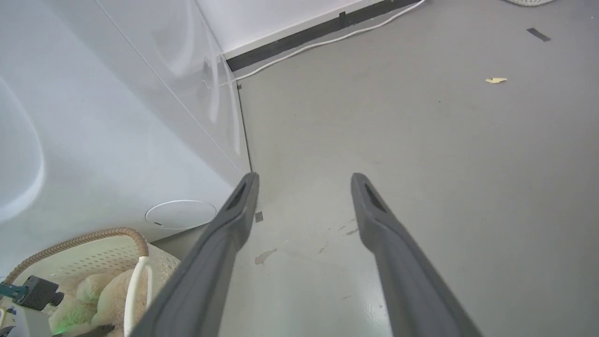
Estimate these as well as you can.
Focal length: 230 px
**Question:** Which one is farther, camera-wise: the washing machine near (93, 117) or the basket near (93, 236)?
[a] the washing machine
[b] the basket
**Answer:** b

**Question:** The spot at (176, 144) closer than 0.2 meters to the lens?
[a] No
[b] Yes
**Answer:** a

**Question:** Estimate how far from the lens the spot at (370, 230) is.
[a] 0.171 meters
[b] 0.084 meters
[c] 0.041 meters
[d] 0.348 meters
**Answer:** b

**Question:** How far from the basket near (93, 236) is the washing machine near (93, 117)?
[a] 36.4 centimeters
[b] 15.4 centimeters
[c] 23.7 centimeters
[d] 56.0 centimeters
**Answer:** c

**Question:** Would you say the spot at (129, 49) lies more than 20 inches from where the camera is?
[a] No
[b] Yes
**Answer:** a

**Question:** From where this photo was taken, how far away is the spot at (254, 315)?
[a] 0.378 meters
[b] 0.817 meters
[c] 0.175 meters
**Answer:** a

